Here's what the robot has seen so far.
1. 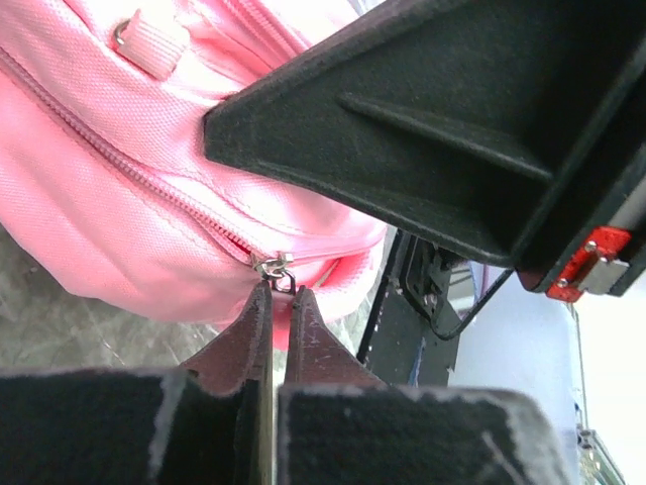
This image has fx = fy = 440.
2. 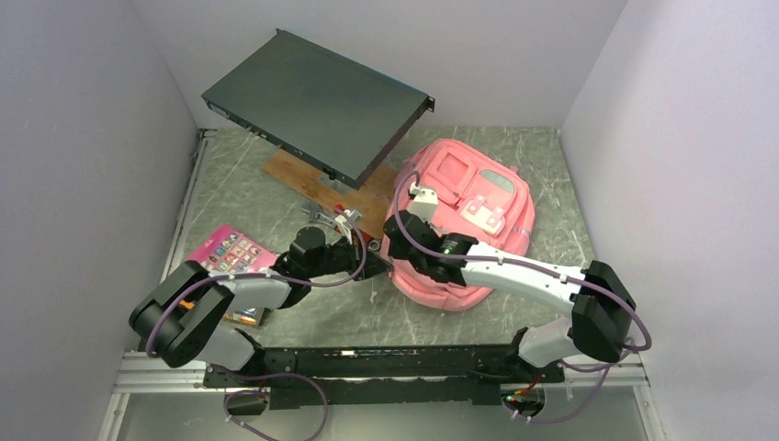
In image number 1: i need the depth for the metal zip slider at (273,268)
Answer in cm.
13.5 centimeters
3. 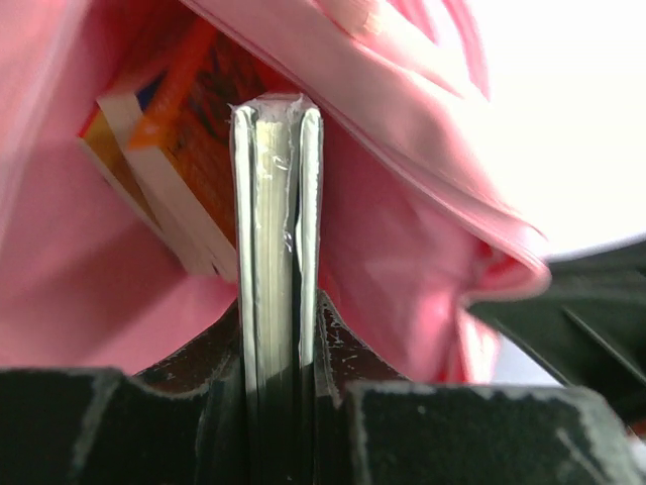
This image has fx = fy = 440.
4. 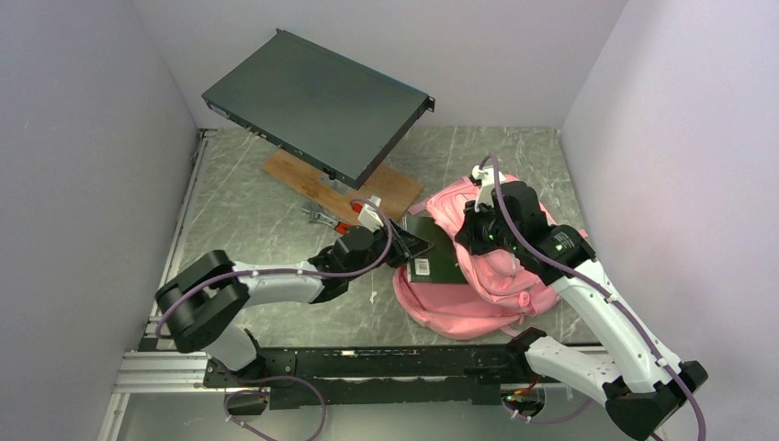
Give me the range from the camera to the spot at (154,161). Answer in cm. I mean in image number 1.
11.0 centimeters
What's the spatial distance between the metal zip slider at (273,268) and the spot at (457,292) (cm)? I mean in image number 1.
40.0 centimeters
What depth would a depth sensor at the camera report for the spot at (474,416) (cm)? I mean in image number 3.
3.2 centimeters
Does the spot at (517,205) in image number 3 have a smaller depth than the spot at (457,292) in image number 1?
yes
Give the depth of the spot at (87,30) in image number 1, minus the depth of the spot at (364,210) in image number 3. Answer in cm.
-8.1 centimeters
